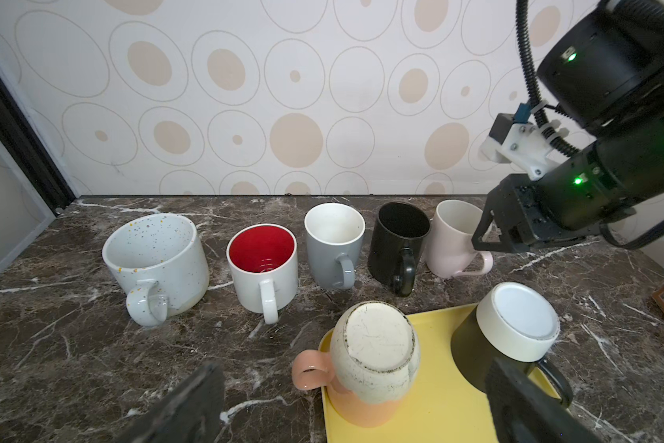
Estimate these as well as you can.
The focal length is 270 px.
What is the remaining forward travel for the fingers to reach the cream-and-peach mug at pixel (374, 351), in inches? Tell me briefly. 4.1 inches forward.
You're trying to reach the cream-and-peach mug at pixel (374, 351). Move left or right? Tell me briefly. Looks like right.
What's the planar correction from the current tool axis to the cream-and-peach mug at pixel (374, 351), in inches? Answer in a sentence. The gripper should go 0.7 inches right and 4.4 inches down.
